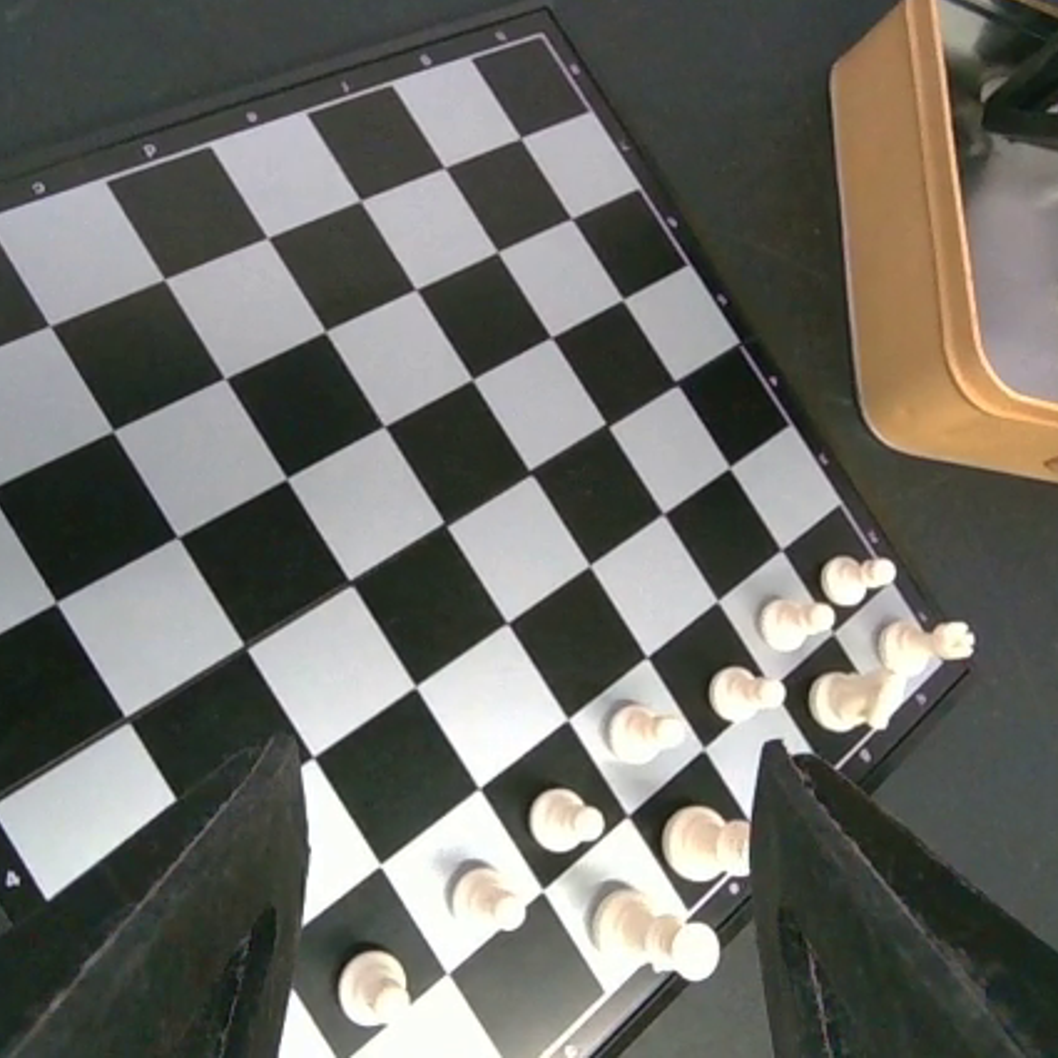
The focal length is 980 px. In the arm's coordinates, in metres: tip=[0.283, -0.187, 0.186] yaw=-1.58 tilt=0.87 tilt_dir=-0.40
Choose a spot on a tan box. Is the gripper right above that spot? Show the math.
Tan box: pixel (974, 372)
Going straight down, the gripper lands at: (262, 805)
Offset right in the image: about 0.211 m
Offset up in the image: about 0.138 m
Image right, in the arm's axes = (cos(yaw), sin(yaw)) = (cos(-1.58), sin(-1.58)) = (-0.009, -1.000)
Image up, in the arm's axes = (-sin(yaw), cos(yaw)) = (1.000, -0.009)
Move = offset right * image right + offset up * image up = 0.211 * (-0.009, -1.000) + 0.138 * (1.000, -0.009) = (0.136, -0.212) m
Goal = tip + move = (0.283, -0.187) + (0.136, -0.212) = (0.419, -0.399) m
Distance to move = sqrt(0.136^2 + (-0.212)^2) = 0.252 m
Lined up (within 0.02 m)? 0.252 >= 0.02, so no
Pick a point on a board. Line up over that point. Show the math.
Board: pixel (337, 409)
Going straight down, the gripper lands at: (262, 805)
Offset right in the image: about 0.010 m
Offset up in the image: about 0.103 m
Image right, in the arm's axes = (cos(yaw), sin(yaw)) = (cos(-1.58), sin(-1.58)) = (-0.009, -1.000)
Image up, in the arm's axes = (-sin(yaw), cos(yaw)) = (1.000, -0.009)
Move = offset right * image right + offset up * image up = 0.010 * (-0.009, -1.000) + 0.103 * (1.000, -0.009) = (0.103, -0.011) m
Goal = tip + move = (0.283, -0.187) + (0.103, -0.011) = (0.386, -0.198) m
Distance to move = sqrt(0.103^2 + (-0.011)^2) = 0.104 m
Lined up already (within 0.02 m)? 0.104 >= 0.02, so no
